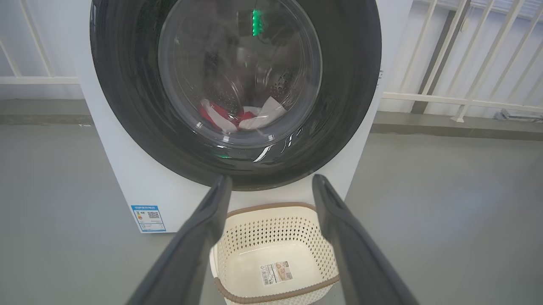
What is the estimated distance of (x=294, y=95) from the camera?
0.47 m

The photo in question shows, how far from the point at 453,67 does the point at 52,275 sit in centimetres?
215.7

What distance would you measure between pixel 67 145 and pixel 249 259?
1104mm

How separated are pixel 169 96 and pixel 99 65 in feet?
0.39

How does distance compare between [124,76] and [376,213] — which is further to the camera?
[376,213]

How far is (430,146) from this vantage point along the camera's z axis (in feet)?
4.21

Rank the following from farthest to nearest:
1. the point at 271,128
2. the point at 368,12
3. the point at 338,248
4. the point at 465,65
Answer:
the point at 465,65
the point at 271,128
the point at 368,12
the point at 338,248

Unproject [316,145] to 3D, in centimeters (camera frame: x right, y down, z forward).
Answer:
(9.3, -3.8, 43.0)

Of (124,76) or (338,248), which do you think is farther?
(124,76)

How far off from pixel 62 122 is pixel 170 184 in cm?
117.6

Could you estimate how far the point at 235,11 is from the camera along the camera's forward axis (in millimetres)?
350

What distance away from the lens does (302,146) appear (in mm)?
436

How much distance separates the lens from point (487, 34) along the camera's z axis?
3.865 ft

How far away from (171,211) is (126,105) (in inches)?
12.15

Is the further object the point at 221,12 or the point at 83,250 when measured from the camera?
the point at 83,250

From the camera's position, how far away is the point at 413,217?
76.7cm

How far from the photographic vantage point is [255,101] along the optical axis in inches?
20.32

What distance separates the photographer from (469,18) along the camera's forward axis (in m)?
1.14

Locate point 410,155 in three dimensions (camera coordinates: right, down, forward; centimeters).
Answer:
(79.6, -4.5, 117.2)

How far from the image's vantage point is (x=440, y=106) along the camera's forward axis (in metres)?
1.51

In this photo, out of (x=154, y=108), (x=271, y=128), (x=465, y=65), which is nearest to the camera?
(x=154, y=108)

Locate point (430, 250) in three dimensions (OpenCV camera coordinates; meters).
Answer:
(0.513, 0.282, 0.651)

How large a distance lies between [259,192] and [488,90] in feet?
6.08
